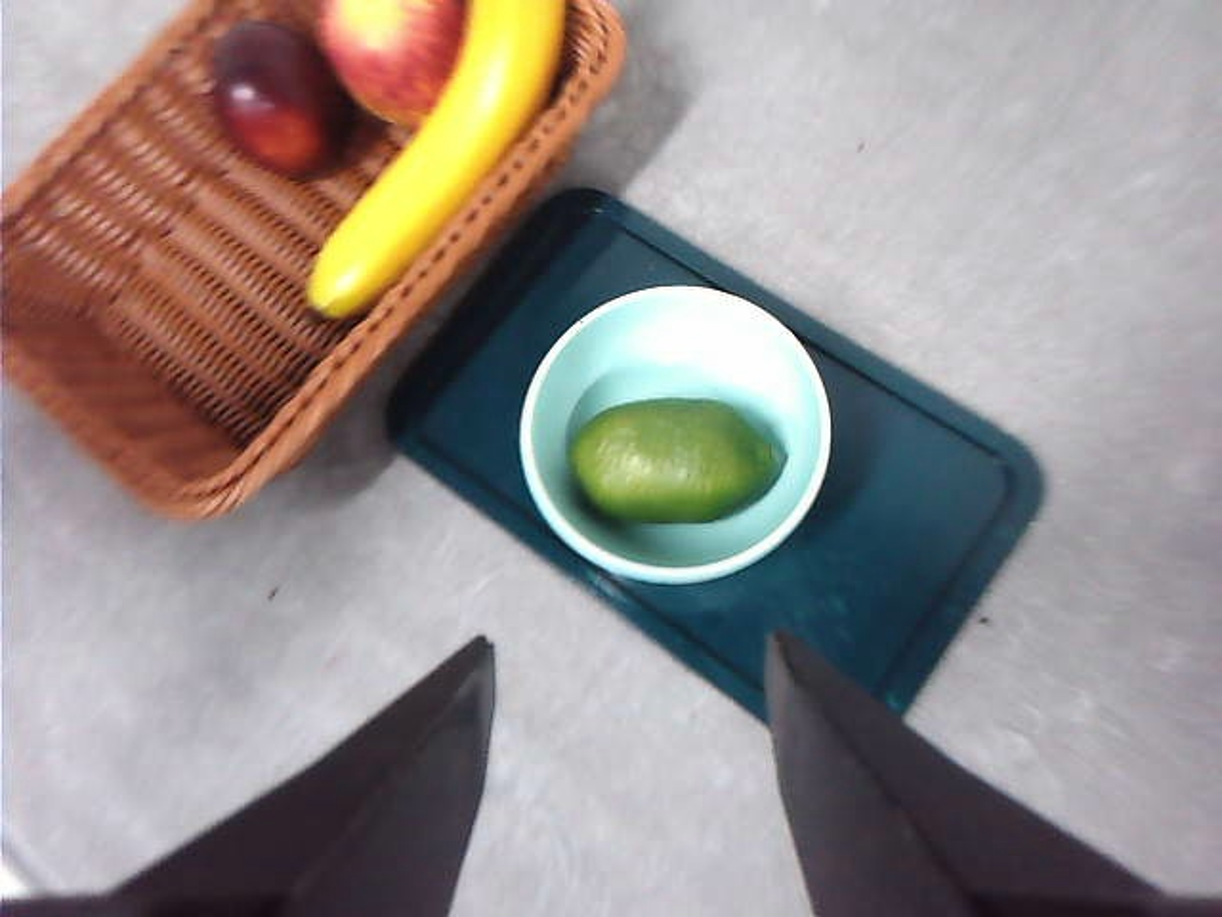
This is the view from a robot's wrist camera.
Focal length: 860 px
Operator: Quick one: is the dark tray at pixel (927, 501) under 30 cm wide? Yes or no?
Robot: Yes.
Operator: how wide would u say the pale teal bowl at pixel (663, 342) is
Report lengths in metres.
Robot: 0.12 m.
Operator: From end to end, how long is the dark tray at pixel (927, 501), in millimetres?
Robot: 268 mm.
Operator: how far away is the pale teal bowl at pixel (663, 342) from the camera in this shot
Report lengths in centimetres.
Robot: 37 cm.
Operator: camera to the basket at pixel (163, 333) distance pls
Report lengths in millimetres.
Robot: 426 mm.
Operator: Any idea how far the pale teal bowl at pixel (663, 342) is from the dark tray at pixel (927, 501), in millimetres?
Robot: 133 mm.
